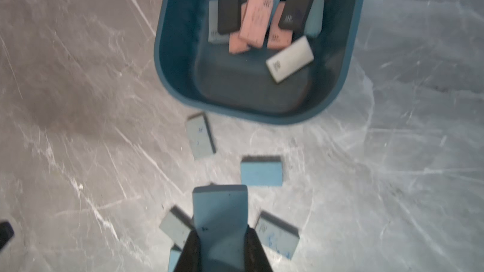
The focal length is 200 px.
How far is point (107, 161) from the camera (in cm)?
26.7
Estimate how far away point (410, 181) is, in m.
0.198
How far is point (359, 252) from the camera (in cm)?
20.5
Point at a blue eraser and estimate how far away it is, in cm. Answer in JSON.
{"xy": [259, 173], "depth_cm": 21.8}
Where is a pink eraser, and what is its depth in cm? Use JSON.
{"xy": [259, 5], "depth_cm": 19.1}
